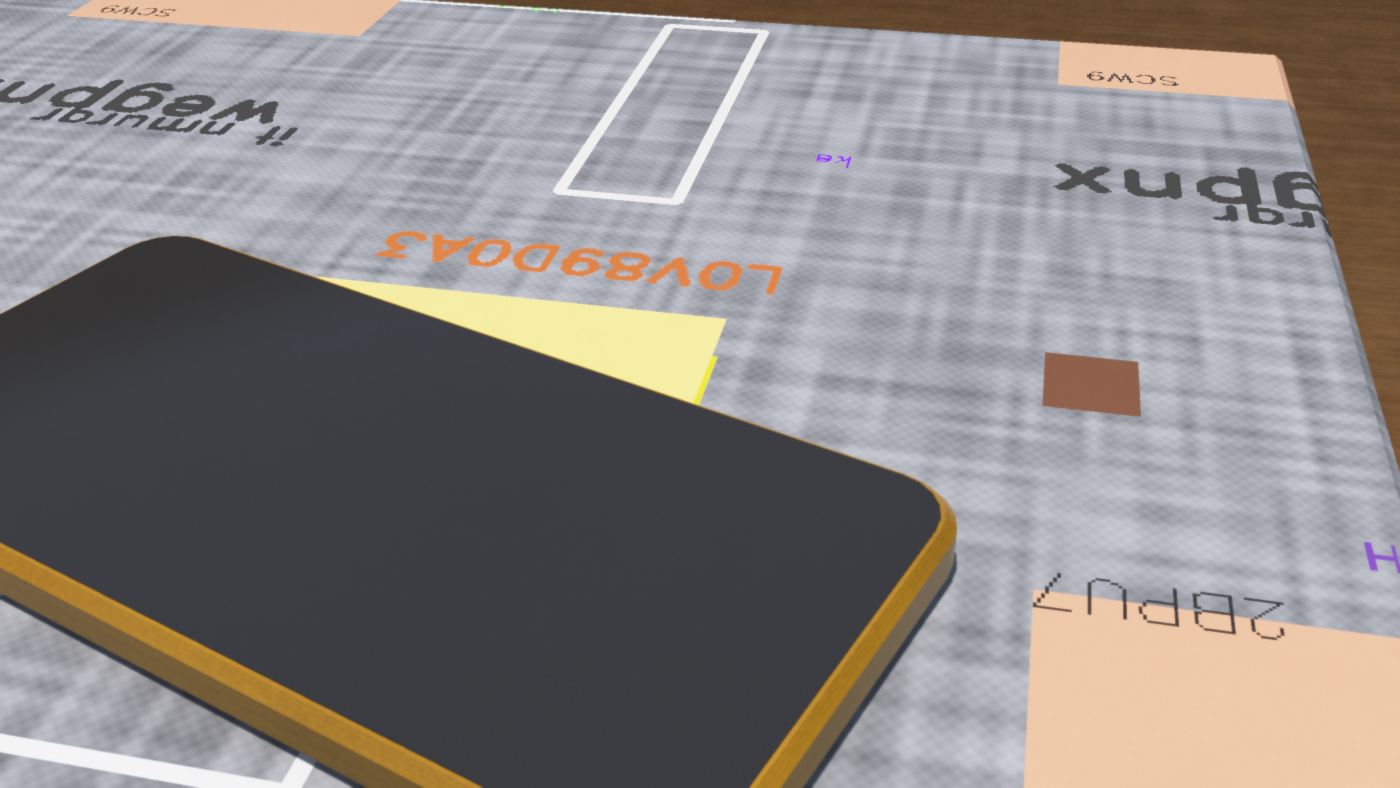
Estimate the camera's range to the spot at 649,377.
213 millimetres
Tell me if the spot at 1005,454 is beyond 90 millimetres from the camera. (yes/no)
yes
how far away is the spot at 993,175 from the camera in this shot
267 millimetres
